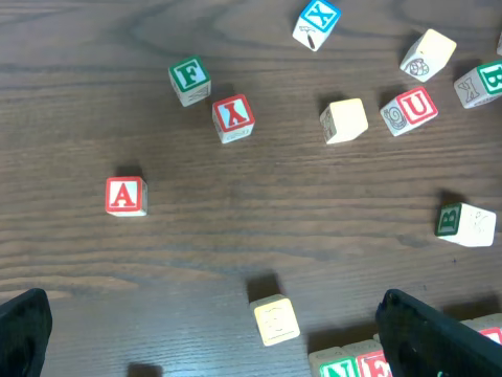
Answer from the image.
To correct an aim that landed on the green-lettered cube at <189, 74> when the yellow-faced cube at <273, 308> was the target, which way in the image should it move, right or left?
right
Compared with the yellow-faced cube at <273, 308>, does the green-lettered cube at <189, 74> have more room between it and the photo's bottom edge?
yes
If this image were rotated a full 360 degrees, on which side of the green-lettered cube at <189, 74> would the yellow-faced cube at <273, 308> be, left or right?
right
